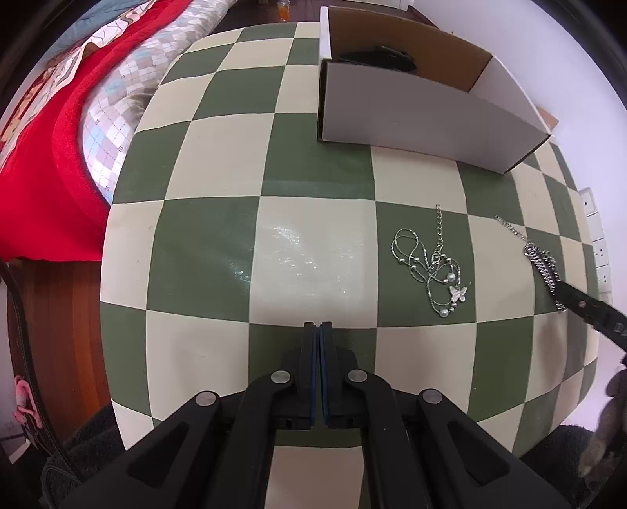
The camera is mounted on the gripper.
foreground pick, point (352, 390) vs point (305, 183) - Point (352, 390)
point (283, 449) distance to camera - 4.5 in
est. distance point (283, 449) to point (352, 390) - 3.6 in
point (464, 121) distance from viewpoint - 4.5 in
point (131, 127) depth - 6.8 in
point (468, 93)/point (336, 158) farther from lens - Point (336, 158)
3D distance between point (464, 121) and point (468, 93) - 1.0 in
